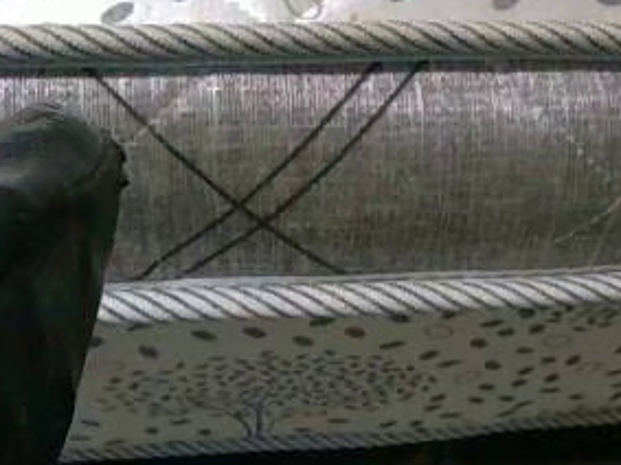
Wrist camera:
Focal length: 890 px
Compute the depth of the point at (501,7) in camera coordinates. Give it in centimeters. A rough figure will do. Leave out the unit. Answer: 22
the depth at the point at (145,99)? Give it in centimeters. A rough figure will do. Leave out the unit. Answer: 21
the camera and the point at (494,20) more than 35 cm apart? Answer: no
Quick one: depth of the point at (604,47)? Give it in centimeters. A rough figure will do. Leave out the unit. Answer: 21
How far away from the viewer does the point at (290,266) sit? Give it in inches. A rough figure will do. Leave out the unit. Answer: 9
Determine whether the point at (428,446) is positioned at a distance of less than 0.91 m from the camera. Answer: yes
